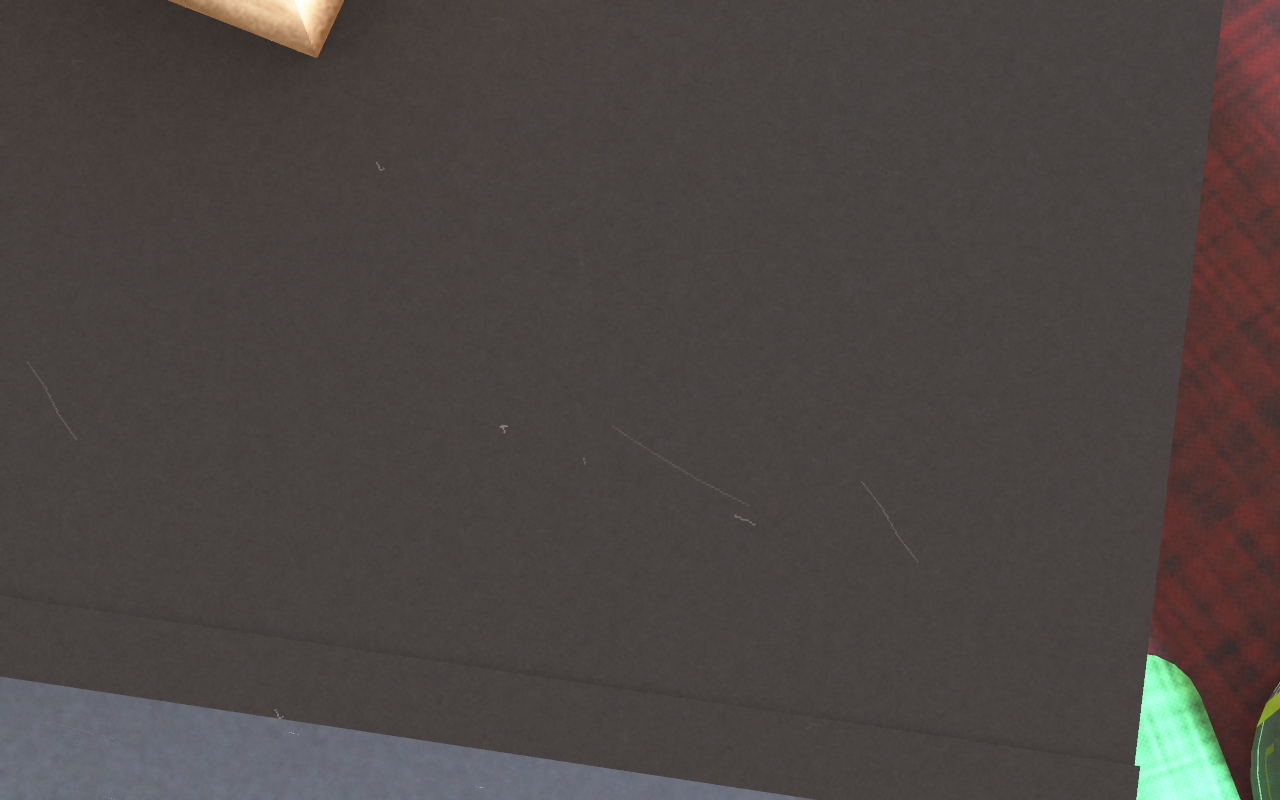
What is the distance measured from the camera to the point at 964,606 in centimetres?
30.2

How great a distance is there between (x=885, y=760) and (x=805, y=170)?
0.061 meters

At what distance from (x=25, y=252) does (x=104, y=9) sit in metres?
0.027

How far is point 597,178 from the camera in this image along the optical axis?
31.4 centimetres

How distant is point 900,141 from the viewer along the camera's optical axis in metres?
0.314

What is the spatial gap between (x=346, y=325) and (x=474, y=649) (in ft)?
0.118

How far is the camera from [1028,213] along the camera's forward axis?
0.312 meters

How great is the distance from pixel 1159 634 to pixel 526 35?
1.771 feet

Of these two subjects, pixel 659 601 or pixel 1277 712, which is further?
pixel 1277 712

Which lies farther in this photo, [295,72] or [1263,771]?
[1263,771]

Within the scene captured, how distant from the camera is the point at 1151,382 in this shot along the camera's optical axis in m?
0.307

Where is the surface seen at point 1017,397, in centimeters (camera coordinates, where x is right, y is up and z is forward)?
(3.8, 0.0, 30.7)

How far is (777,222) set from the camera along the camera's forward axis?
0.312 meters

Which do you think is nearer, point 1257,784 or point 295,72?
point 295,72

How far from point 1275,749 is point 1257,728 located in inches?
1.49

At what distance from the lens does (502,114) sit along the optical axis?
31.6 centimetres

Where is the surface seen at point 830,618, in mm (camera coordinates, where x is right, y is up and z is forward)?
(19, -22, 302)

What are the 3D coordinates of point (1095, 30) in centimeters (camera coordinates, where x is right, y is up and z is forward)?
(4.7, 3.8, 31.6)

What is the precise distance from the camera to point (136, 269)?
0.313 m

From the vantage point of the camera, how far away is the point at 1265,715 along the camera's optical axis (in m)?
0.803
